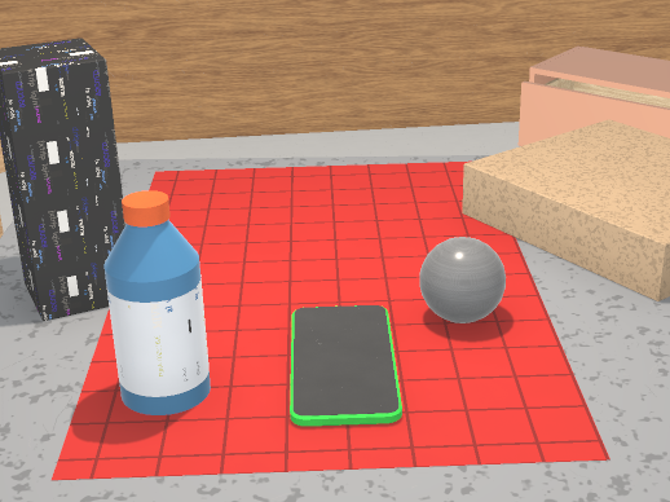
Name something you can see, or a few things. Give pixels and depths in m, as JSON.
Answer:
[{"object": "phone", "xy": [343, 366], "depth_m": 0.773}, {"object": "box", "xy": [60, 170], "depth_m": 0.820}, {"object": "ball", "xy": [462, 280], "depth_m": 0.804}, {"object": "bottle", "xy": [157, 311], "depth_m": 0.703}]

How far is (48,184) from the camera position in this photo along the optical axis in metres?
0.820

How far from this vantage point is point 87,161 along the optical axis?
0.827 meters

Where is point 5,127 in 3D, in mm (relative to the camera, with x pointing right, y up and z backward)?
(-249, 93, -818)

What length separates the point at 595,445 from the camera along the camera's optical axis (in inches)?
27.30

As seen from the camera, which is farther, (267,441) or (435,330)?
(435,330)

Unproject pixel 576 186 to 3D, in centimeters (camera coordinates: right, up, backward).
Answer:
(21.4, 5.7, -95.6)

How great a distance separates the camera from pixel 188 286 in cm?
71.0

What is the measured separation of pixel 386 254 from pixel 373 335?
0.161m

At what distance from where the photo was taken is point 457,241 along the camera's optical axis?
0.824 metres

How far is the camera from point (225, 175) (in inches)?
45.08

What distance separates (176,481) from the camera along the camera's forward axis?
0.670 metres

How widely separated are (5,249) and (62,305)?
0.521 ft

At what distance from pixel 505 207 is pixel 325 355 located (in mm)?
280

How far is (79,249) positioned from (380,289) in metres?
0.247

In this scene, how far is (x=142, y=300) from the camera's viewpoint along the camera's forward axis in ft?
2.294
